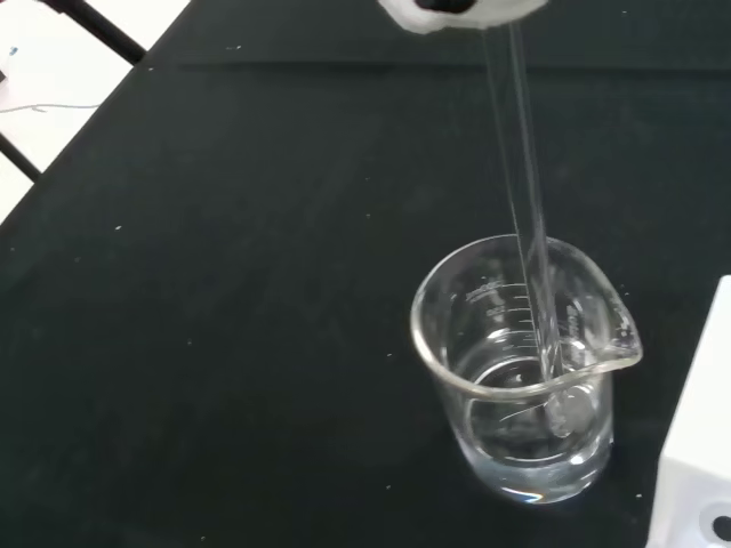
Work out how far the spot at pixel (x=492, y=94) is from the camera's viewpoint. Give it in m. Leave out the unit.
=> 0.464
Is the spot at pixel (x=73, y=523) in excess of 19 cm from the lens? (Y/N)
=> Y.
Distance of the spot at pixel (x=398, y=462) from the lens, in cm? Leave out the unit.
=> 32.2
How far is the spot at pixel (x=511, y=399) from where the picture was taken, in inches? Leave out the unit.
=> 8.6
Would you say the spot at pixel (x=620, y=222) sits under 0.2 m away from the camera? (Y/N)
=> N.
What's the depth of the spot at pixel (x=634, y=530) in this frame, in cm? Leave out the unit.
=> 27.9
